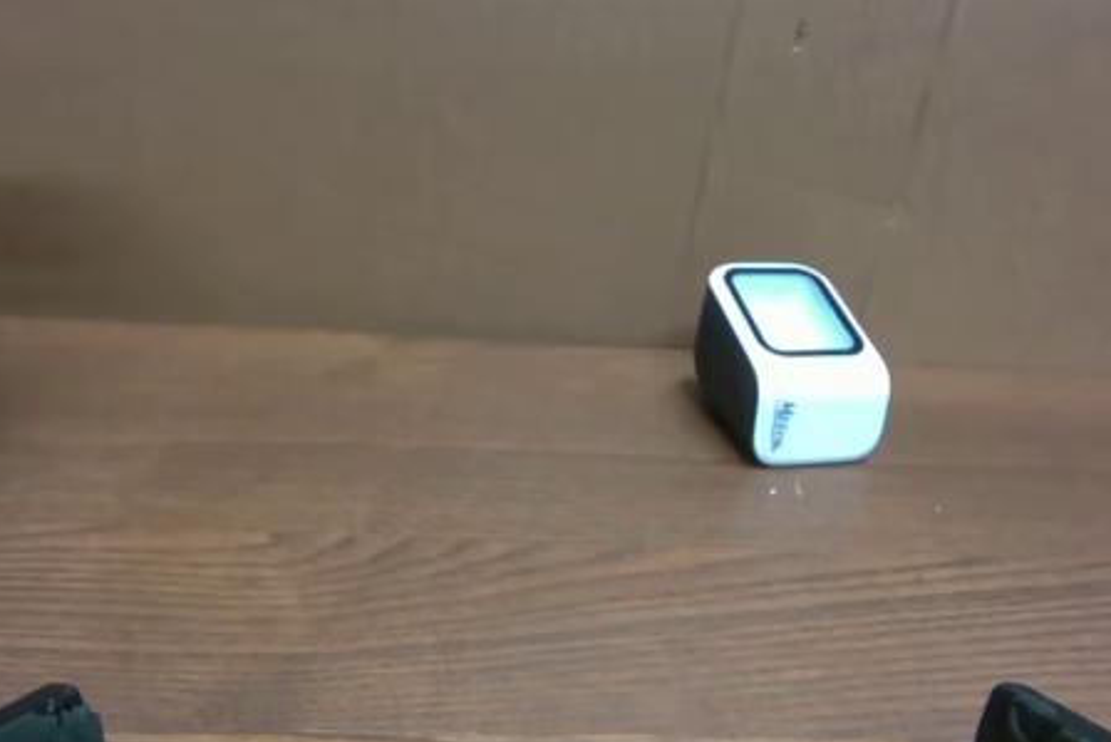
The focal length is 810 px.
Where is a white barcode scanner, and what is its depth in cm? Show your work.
Pixel: (794, 378)
Endpoints: (698, 364), (886, 364)
Size in pixels = 886 - 698 = 188 px
Physical size ~ 11.6 cm
Distance = focal length * physical size / size in pixels = 810 * 11.6 / 188 = 50.0 cm
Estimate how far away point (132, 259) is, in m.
0.609
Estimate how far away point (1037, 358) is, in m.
0.652
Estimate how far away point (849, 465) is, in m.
0.504
